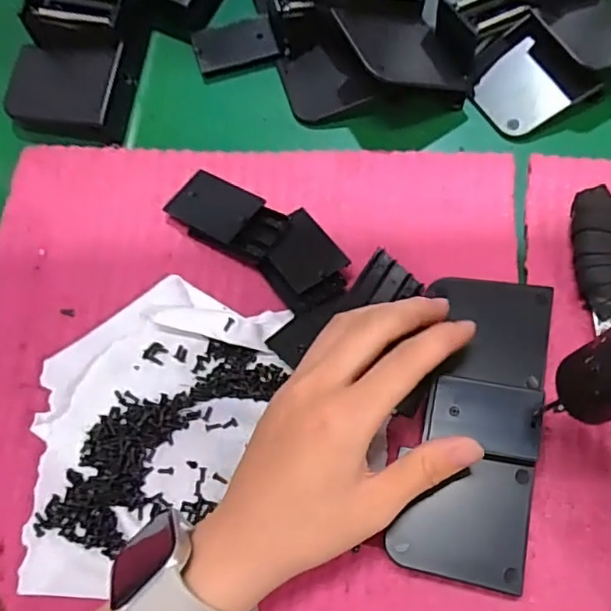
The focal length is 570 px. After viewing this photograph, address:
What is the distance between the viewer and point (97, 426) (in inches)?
13.20

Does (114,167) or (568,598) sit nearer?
(568,598)

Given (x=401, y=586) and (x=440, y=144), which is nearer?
(x=401, y=586)

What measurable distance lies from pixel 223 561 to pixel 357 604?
3.11 inches

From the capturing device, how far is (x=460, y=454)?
245mm

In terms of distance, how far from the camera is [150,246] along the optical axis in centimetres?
38.5

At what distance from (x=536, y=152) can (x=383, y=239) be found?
11.8 cm

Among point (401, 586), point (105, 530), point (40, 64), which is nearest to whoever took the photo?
point (401, 586)

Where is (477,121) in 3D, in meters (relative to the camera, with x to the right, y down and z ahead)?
(0.118, -0.119, 0.394)

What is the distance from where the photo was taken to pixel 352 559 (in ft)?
0.92

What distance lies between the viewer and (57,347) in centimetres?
36.9

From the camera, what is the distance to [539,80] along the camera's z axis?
0.39 metres

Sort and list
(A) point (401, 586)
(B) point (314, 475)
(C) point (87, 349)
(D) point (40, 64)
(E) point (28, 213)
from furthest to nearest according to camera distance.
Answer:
(D) point (40, 64), (E) point (28, 213), (C) point (87, 349), (A) point (401, 586), (B) point (314, 475)

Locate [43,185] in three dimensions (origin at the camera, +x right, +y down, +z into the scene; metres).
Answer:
(-0.151, -0.066, 0.418)

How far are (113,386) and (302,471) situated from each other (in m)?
0.15

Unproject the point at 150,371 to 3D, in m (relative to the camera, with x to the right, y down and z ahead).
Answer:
(-0.082, 0.041, 0.347)

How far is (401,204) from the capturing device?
0.37m

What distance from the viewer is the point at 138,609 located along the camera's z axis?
0.760 feet

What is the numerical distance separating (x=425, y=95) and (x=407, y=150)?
4.5 centimetres

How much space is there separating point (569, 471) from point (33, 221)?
349 millimetres

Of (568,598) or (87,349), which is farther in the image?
(87,349)

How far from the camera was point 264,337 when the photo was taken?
33.0cm

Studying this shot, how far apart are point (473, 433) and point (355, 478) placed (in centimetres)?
6.9
